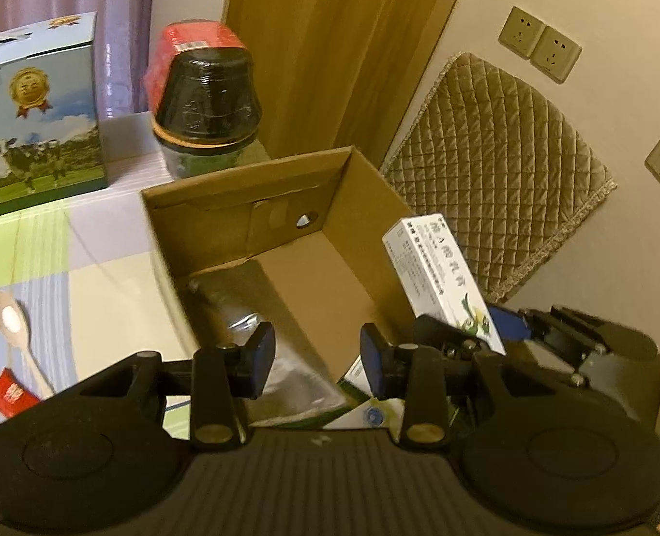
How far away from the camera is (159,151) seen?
0.443 metres

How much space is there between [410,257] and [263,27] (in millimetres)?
470

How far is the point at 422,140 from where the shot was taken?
2.390 feet

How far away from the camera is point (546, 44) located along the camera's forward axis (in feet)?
1.582

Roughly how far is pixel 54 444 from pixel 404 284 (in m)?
0.210

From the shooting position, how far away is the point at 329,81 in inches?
25.04

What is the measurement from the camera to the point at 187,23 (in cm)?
33.9

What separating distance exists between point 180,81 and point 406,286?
0.291 meters

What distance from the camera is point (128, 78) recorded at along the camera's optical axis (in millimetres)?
1011

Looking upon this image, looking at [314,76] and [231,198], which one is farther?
[314,76]

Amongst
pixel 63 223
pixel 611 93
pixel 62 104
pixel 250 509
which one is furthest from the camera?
pixel 611 93

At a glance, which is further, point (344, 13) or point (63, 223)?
point (344, 13)

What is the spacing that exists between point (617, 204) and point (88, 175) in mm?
808

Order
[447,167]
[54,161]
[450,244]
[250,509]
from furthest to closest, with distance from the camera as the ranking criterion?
[447,167] > [54,161] > [450,244] > [250,509]

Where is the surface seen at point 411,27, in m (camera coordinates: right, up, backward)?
(0.172, 0.489, -0.609)

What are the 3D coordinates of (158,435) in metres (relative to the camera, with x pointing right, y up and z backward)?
(-0.032, -0.032, -0.057)

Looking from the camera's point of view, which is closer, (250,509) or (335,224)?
(250,509)

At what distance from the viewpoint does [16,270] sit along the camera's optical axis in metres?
0.282

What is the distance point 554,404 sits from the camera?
63mm

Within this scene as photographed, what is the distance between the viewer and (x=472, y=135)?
635 millimetres

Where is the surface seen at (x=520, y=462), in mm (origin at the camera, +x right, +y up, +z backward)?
(33, -35, -50)

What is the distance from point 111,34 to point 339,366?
1226mm

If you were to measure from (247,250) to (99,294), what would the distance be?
6.47 inches
